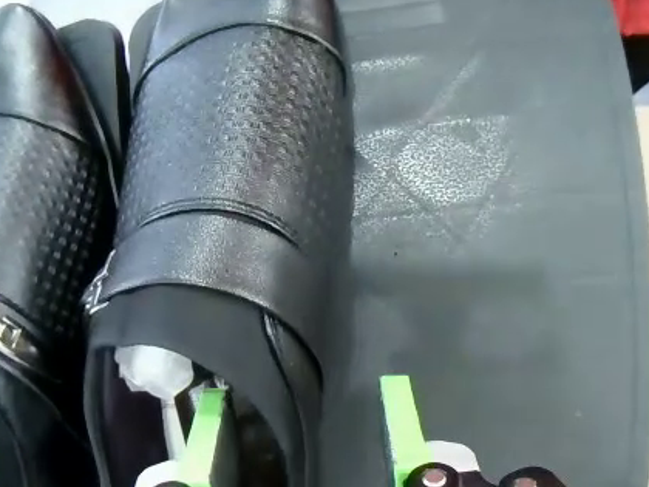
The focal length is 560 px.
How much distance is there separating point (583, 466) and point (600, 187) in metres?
0.12

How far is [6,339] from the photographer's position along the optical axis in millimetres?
168

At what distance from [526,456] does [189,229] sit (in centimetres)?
16.7

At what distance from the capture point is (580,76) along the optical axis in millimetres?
205

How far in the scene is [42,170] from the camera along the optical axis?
0.657ft

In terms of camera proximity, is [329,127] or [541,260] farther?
[541,260]

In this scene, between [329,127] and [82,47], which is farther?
[82,47]

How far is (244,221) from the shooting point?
0.15m

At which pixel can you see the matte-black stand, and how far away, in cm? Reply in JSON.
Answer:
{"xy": [499, 189], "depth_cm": 21.3}

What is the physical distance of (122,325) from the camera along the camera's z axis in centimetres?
13.5

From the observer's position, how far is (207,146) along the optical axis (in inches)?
6.33

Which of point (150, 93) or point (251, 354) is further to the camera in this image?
point (150, 93)

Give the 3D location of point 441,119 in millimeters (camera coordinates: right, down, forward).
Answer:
(46, -49, 215)

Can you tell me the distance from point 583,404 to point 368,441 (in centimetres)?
9.2

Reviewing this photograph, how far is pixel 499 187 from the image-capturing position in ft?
0.70

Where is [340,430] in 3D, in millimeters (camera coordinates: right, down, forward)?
(7, 78, 226)

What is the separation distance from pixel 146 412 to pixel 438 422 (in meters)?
0.12

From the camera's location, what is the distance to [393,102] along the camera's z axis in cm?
21.8
